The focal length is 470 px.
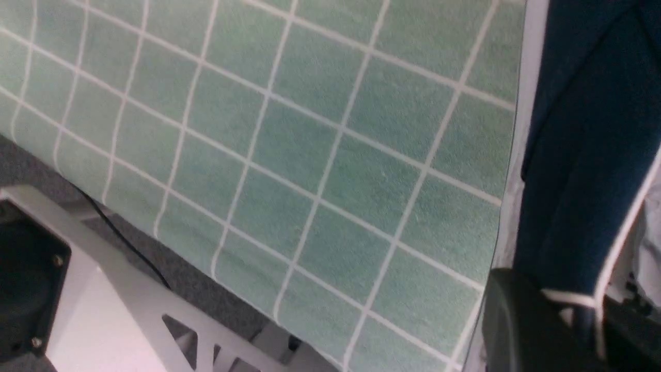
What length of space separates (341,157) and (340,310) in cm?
8.5

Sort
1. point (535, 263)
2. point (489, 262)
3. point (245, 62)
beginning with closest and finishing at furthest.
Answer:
point (535, 263)
point (489, 262)
point (245, 62)

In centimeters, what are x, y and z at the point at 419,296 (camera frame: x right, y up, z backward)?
(4.0, -5.2, -23.9)

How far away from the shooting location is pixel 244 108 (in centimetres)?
27.1

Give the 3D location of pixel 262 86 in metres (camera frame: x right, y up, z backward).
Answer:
(-0.044, 0.061, -0.264)

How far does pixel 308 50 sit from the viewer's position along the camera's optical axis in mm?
249

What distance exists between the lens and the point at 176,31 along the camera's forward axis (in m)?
0.284

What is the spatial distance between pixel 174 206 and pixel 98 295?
0.118 meters

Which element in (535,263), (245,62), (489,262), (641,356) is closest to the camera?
(641,356)

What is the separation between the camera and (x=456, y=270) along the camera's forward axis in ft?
0.754

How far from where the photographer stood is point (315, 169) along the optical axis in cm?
25.6

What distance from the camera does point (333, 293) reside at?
0.261 meters

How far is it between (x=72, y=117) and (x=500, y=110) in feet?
0.949

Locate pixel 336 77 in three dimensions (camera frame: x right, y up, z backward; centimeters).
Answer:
(-0.2, 6.1, -24.4)

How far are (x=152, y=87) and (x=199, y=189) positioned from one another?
0.072 meters

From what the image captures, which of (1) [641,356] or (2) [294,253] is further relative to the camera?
(2) [294,253]

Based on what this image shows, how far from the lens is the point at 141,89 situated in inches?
11.90

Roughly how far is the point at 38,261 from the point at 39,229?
3.7cm

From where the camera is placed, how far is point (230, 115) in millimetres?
276

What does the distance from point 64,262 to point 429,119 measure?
29.0 cm

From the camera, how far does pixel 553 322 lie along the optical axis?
0.284 ft

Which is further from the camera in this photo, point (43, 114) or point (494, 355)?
point (43, 114)

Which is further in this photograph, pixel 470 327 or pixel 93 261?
pixel 93 261
